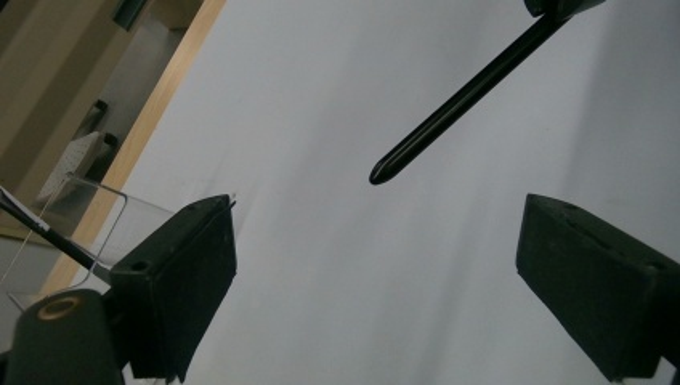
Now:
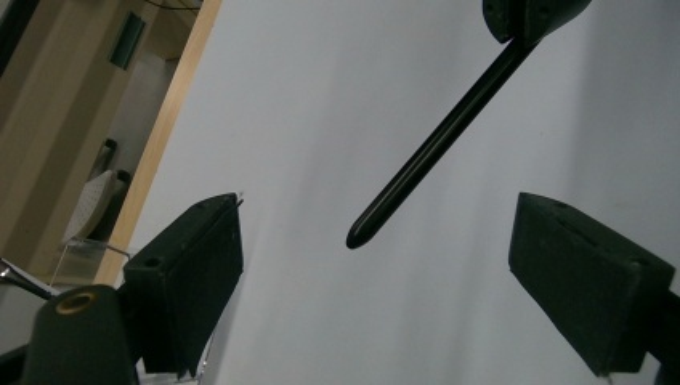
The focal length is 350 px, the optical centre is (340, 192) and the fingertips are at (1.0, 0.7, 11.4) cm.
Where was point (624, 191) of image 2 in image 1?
[618, 192]
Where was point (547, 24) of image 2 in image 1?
[580, 2]
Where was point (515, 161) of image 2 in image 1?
[515, 159]
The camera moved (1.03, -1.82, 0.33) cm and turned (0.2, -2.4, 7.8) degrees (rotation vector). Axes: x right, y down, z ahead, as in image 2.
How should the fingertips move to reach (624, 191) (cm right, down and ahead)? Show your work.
Match in image 1: (618, 192)
Lens distortion: small
Without the rotation = (618, 192) rotated by (-0.2, 2.4, -7.8) degrees = (640, 153)
Shift in y = 153 - 191 = -38 px
Pixels from centre = 153 - 192 = -39 px
Depth = (focal length * move down - pixels from centre * move ahead) / shift = (350 * (-1.82) - (-39) * 0.33) / (-38) = (-637 - (-12.87)) / (-38) = -624.13 / (-38) = 16.4 cm
Right of the camera: about 13.5 cm
Down from the camera: about 0.0 cm
From the fingertips = (right, down, depth) - fingertips = (13.5, 0.0, 16.4) - (1.0, 0.7, 11.4) = (12.5, -0.7, 5.0) cm
Would the fingertips close on that exact spot? no
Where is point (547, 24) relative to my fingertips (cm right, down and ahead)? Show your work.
Match in image 1: (580, 2)
Lens distortion: small
Without the rotation = (580, 2) rotated by (-0.2, 2.4, -7.8) degrees = (573, -34)
Shift in y = -34 - 24 = -58 px
Pixels from centre = -34 - 192 = -226 px
Depth = (focal length * move down - pixels from centre * move ahead) / shift = (350 * (-1.82) - (-226) * 0.33) / (-58) = (-637 - (-74.58)) / (-58) = -562.42 / (-58) = 9.7 cm
Right of the camera = (x - centre x) * depth / focal length = (547 - 340) * 9.7 / 350 = 5.7 cm
Down from the camera = (y - centre y) * depth / focal length = (24 - 192) * 9.7 / 350 = -4.7 cm
From the fingertips = (right, down, depth) - fingertips = (5.7, -4.7, 9.7) - (1.0, 0.7, 11.4) = (4.7, -5.4, -1.7) cm
Would the fingertips close on that exact spot? no
